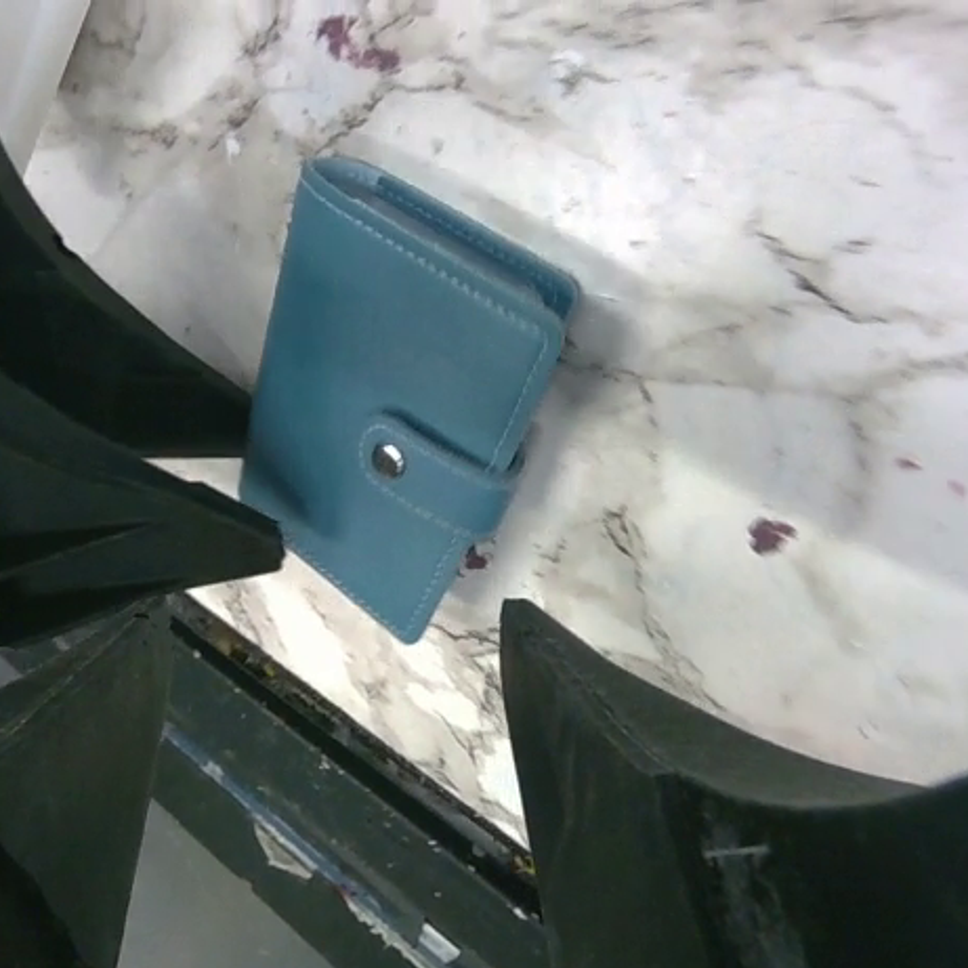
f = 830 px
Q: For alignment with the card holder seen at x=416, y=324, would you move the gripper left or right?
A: right
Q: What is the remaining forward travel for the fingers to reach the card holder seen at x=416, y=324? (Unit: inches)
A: 2.7 in
